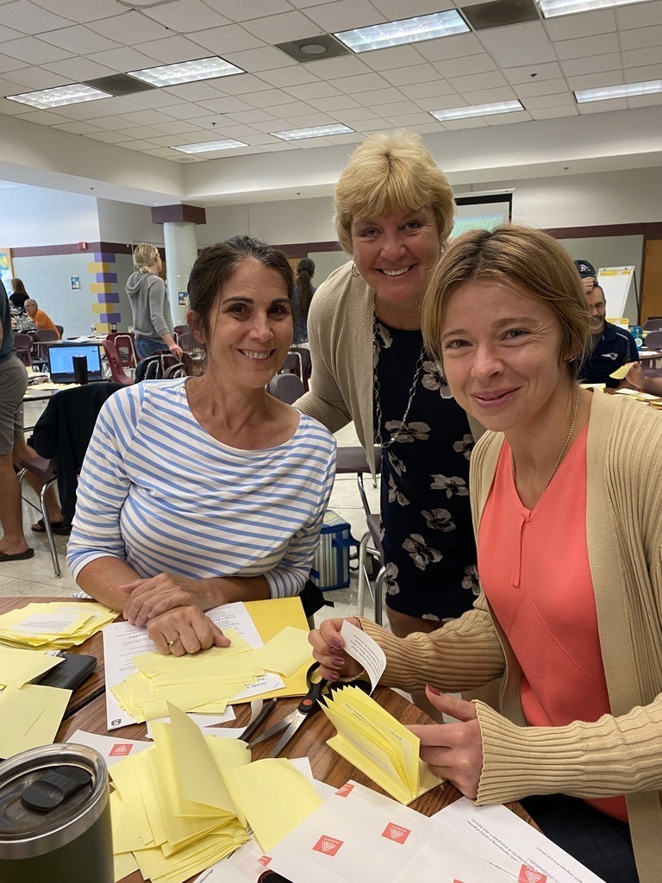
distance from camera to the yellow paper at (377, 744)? 1.13 meters
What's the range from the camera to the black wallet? 1.33 meters
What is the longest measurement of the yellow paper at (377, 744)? 0.16 meters
